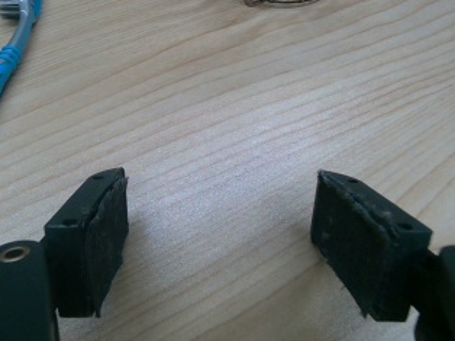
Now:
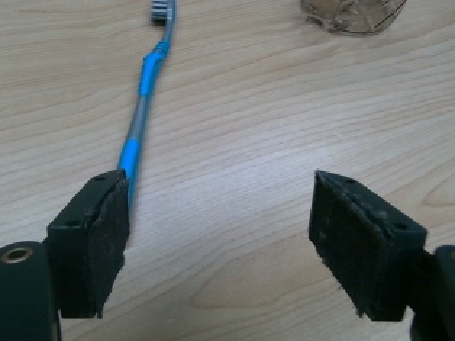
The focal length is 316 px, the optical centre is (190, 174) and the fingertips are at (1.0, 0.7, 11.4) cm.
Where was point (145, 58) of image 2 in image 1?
out of view
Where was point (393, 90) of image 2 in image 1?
[343, 76]
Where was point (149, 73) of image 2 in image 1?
out of view
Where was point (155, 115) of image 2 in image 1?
out of view
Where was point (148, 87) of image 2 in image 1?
out of view
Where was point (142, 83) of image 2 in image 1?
out of view
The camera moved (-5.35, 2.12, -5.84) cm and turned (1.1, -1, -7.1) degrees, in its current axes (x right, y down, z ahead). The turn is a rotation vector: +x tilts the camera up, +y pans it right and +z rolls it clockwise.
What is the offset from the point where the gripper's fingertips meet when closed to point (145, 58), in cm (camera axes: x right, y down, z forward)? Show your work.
Same point in image 1: out of view, so can't triangulate
Depth by eye ≈ 18.8 cm
Right of the camera = (x - centre x) · depth / focal length = (145 - 190) · 18.8 / 316 = -2.7 cm
Down from the camera = (y - centre y) · depth / focal length = (58 - 174) · 18.8 / 316 = -6.9 cm
Offset = (right, down, depth) - fingertips = (-2.7, -6.9, 18.8) - (1.0, 0.7, 11.4) = (-3.7, -7.6, 7.4) cm
Between the fingers? no
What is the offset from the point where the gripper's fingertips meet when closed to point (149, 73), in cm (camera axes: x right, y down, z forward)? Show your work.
Same point in image 1: out of view, so can't triangulate
Depth by eye ≈ 18.0 cm
Right of the camera = (x - centre x) · depth / focal length = (149 - 190) · 18.0 / 316 = -2.3 cm
Down from the camera = (y - centre y) · depth / focal length = (73 - 174) · 18.0 / 316 = -5.8 cm
Offset = (right, down, depth) - fingertips = (-2.3, -5.8, 18.0) - (1.0, 0.7, 11.4) = (-3.3, -6.5, 6.6) cm
Between the fingers? no
